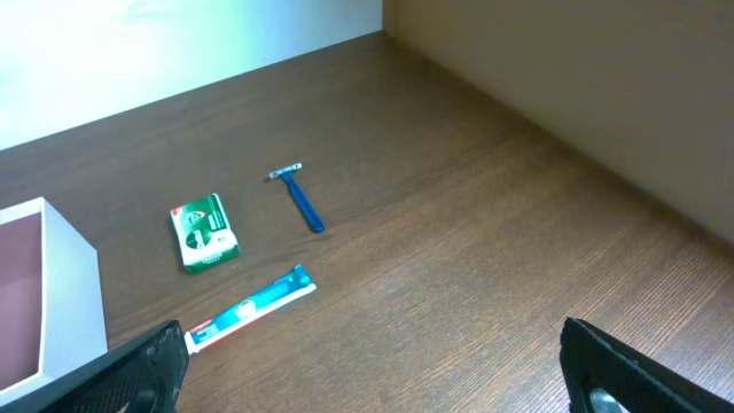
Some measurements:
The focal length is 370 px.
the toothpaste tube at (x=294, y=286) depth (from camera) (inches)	15.1
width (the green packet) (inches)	2.2
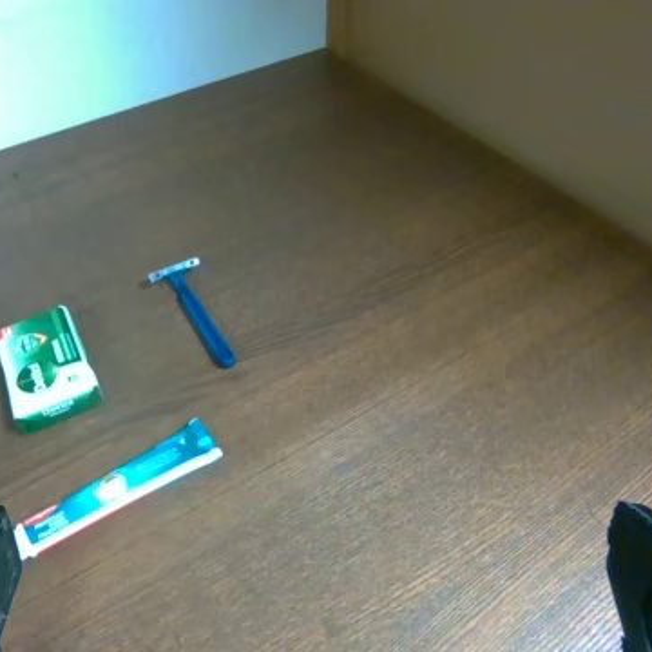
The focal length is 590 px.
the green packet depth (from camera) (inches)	15.8
